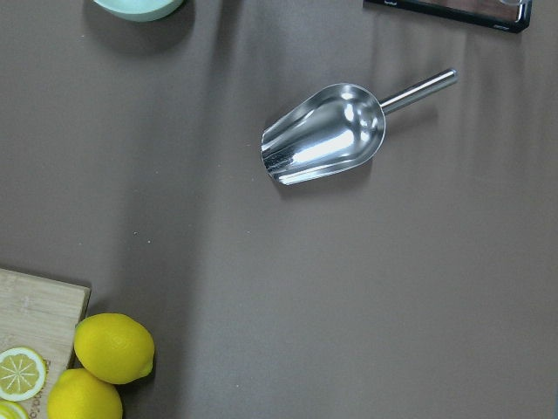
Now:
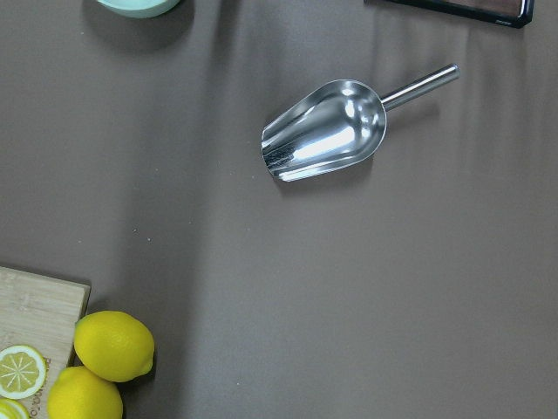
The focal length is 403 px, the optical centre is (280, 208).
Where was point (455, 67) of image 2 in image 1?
[453, 72]
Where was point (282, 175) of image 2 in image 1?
[281, 179]
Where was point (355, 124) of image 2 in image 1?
[354, 128]
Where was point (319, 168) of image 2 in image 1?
[318, 171]
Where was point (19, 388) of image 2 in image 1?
[19, 390]
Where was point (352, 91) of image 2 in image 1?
[351, 95]
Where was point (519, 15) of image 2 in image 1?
[516, 20]
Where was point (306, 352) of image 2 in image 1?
[305, 354]
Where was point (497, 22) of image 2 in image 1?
[495, 27]
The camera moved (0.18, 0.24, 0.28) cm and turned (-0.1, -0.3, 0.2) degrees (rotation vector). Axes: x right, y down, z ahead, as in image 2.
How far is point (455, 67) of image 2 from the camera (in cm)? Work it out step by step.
Same point in image 1: (453, 72)
Lens distortion: small
Corrected for the turn = (453, 72) rotated by (0.1, 0.3, -0.2) degrees = (455, 70)
Shift in y = 70 − 67 = 3 px, too small to triangulate
Depth ≈ 45.1 cm
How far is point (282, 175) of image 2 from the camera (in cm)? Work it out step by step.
Same point in image 1: (281, 179)
Lens distortion: small
Corrected for the turn = (281, 179) rotated by (0.1, 0.3, -0.2) degrees = (283, 178)
Shift in y = 178 − 175 = 3 px, too small to triangulate
Depth ≈ 48.1 cm
